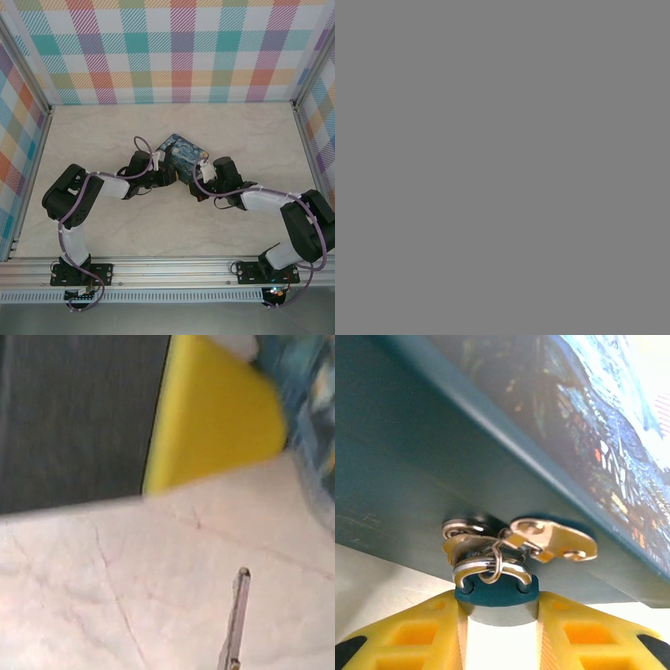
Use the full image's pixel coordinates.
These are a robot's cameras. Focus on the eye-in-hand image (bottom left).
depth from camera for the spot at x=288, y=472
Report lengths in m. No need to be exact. About 0.18 meters.
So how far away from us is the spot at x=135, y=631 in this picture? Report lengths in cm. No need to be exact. About 19 centimeters.
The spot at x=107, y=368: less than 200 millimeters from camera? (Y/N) Y.
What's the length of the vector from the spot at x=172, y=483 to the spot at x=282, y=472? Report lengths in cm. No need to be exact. About 7 centimeters.
